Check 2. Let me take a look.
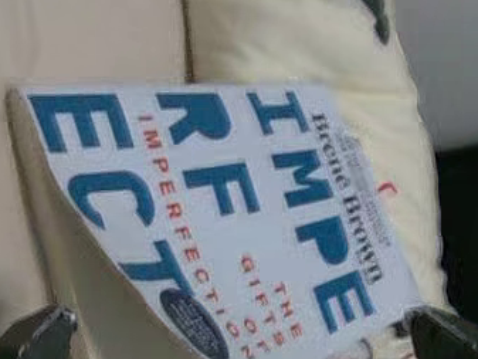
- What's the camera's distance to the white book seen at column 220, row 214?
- 0.259 m.
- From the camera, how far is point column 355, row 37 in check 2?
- 0.371 m.
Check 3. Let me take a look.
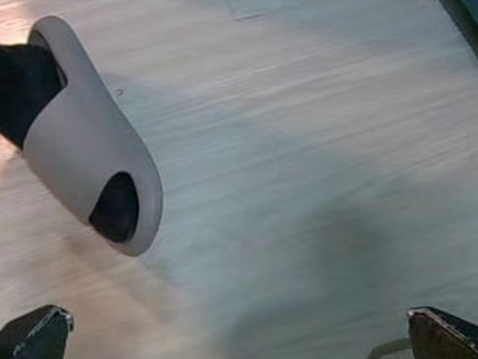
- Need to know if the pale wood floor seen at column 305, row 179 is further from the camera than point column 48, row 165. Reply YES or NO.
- YES.
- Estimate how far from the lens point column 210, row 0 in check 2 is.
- 0.364 m.
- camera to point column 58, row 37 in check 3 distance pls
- 0.577 m.
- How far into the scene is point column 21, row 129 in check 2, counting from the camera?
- 0.211 m.
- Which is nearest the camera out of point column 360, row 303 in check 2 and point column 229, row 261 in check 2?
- Point column 229, row 261 in check 2.
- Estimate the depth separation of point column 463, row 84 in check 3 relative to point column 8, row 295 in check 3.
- 0.165 m.
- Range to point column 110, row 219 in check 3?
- 0.511 m.
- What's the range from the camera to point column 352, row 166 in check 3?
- 0.641 m.
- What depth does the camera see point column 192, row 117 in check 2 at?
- 0.276 m.
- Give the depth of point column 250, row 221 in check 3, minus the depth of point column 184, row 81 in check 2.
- 0.262 m.
